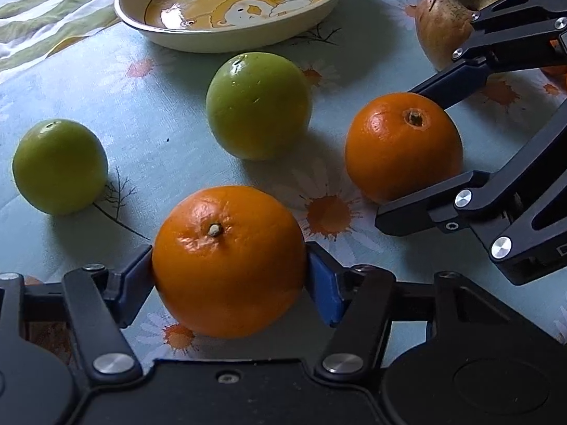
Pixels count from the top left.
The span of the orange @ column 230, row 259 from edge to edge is 5.3 centimetres.
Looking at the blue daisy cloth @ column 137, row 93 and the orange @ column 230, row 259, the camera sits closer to the orange.
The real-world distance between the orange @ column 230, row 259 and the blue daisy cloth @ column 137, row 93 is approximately 17.8 centimetres.
